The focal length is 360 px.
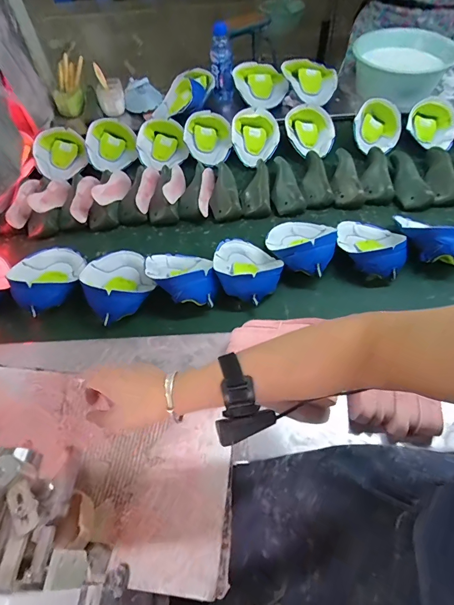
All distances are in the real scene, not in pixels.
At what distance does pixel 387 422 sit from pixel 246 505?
0.252 m

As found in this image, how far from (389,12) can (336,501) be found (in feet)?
4.919

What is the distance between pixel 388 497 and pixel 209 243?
664 mm

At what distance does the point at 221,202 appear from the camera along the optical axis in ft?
3.071

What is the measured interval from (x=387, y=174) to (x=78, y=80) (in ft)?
3.434

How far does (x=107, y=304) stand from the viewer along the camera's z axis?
0.731 metres

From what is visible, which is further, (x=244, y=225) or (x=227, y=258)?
(x=244, y=225)

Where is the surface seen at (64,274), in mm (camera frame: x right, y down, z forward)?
(-376, -64, 843)

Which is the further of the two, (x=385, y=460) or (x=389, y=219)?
(x=389, y=219)

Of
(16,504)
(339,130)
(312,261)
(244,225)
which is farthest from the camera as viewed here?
(339,130)

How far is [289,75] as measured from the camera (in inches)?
48.87

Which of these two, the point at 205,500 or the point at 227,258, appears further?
the point at 227,258

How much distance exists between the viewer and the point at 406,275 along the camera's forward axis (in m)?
0.823

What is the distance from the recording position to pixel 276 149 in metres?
1.104

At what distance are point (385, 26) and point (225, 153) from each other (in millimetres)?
841

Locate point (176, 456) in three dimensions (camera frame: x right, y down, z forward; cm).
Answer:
(-8.1, 24.6, 58.4)

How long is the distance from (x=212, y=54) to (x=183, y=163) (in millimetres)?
400

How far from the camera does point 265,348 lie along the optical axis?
430mm

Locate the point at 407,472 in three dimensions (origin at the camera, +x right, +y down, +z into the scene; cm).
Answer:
(22.7, 21.4, 45.9)

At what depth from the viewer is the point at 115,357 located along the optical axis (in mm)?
685

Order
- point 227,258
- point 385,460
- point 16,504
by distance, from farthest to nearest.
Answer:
1. point 227,258
2. point 385,460
3. point 16,504

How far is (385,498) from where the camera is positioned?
438 mm

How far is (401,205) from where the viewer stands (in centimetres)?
94.5
